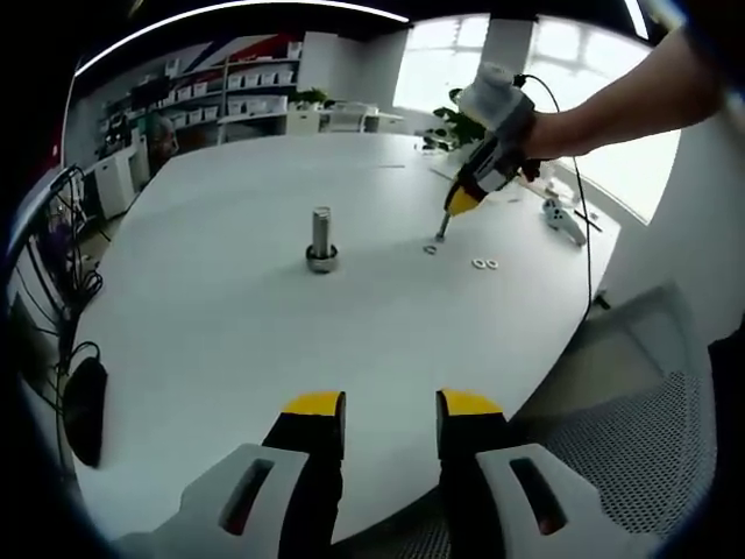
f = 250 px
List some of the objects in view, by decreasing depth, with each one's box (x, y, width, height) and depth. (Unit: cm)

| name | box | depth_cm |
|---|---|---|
| white storage bin | [228, 100, 16, 15] | 331.4 |
| white storage bin | [204, 106, 15, 15] | 309.3 |
| green potted plant | [289, 89, 39, 22] | 258.0 |
| white cabinet | [285, 111, 35, 24] | 236.7 |
| white storage bin | [274, 95, 14, 18] | 235.4 |
| green potted plant | [424, 89, 61, 64] | 79.6 |
| white game controller | [542, 199, 45, 48] | 52.6 |
| metal bolt | [312, 206, 19, 53] | 22.7 |

